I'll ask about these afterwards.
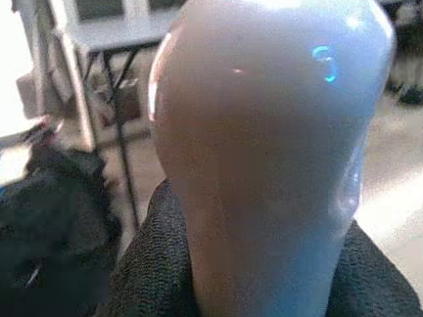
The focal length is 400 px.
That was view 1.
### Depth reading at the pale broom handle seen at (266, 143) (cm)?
5.7 centimetres

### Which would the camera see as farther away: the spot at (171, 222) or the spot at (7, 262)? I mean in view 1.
The spot at (7, 262)

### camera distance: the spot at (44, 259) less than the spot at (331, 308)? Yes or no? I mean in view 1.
No

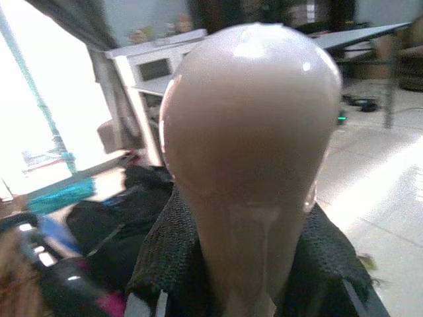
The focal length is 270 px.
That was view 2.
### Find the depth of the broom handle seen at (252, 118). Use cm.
4.7 centimetres

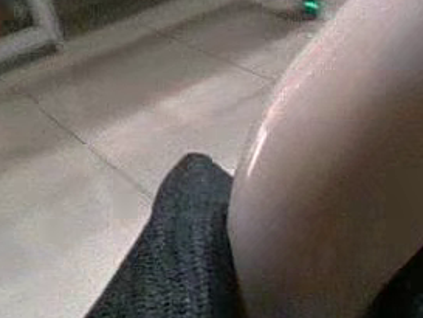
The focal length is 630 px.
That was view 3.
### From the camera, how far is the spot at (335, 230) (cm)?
6.4 centimetres

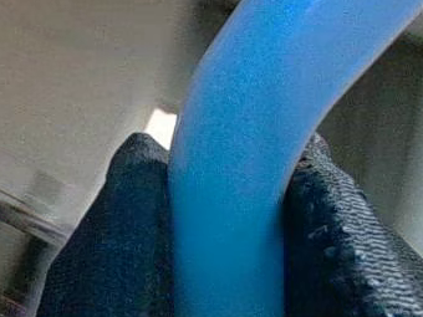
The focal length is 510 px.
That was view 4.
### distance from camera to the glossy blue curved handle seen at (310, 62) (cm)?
7.2 centimetres

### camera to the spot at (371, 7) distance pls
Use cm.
7.3 centimetres

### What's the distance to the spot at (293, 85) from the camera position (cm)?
7.2 centimetres

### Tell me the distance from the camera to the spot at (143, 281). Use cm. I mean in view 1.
6.0 centimetres

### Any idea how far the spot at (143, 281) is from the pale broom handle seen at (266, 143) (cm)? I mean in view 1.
2.8 centimetres

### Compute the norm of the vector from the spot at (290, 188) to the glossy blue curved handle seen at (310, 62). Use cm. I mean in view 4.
1.8 centimetres

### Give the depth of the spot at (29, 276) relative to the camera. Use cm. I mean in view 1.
91.1 centimetres

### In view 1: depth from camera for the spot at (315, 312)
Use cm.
5.8 centimetres

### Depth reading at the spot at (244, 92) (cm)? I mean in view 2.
4.6 centimetres

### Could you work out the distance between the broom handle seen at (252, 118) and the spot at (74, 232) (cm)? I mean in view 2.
102.7 centimetres

